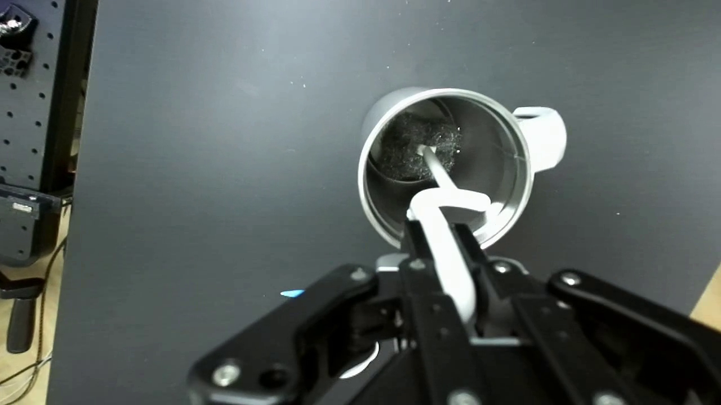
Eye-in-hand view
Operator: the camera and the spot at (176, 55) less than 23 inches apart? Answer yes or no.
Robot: yes
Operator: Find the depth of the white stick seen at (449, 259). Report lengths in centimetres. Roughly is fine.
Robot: 14 centimetres
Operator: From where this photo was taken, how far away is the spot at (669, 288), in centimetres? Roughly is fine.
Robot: 46 centimetres
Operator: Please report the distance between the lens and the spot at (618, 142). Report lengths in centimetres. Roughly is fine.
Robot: 42 centimetres
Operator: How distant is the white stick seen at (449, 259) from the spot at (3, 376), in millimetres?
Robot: 1924 millimetres
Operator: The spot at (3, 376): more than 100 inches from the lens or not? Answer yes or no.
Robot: no
